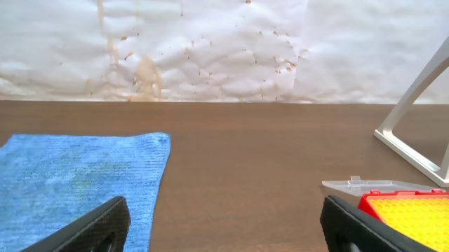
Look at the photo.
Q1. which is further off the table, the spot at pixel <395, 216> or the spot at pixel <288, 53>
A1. the spot at pixel <288, 53>

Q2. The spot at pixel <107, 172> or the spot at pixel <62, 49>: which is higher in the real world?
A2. the spot at pixel <62, 49>

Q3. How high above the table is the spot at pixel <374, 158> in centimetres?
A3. approximately 0.0 centimetres

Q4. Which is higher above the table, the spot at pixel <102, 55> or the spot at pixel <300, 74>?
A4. the spot at pixel <102, 55>

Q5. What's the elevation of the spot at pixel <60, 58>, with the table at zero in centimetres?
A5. approximately 10.5 centimetres

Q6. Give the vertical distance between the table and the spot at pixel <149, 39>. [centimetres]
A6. approximately 15.6 centimetres

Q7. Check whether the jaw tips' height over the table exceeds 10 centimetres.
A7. yes

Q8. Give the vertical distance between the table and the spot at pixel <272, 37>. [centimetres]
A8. approximately 17.1 centimetres

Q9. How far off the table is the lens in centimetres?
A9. approximately 25.1 centimetres

